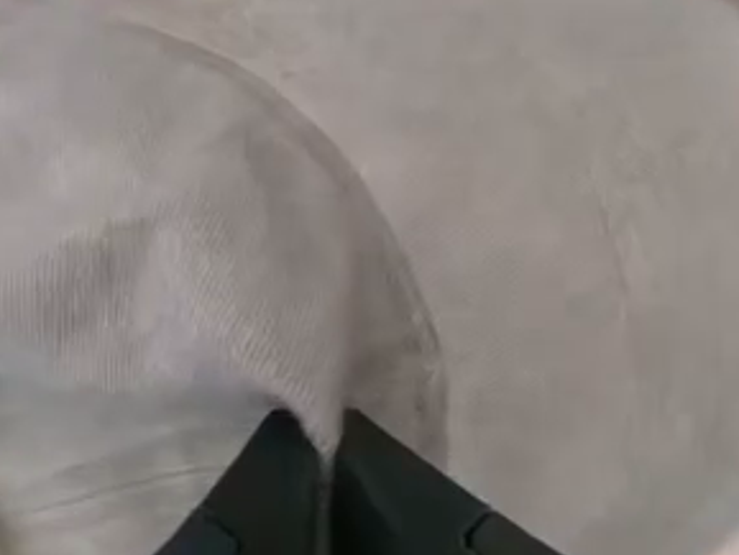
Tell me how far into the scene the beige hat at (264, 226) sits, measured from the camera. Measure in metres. 0.113 metres
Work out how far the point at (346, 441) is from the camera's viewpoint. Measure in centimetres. 9.5 centimetres
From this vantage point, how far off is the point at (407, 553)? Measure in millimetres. 69 millimetres
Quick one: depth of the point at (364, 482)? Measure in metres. 0.083 metres
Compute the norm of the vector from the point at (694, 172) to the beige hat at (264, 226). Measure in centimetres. 7.7 centimetres
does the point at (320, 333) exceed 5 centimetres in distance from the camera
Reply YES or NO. YES
